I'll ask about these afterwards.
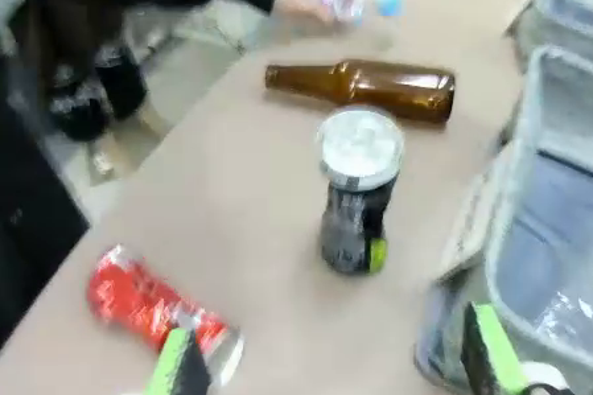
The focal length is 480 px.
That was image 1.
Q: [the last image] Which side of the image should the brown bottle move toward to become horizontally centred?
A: left
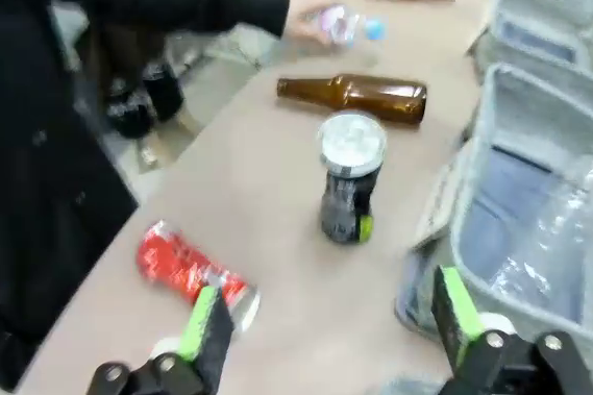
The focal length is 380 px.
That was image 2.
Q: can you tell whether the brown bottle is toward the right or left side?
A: right
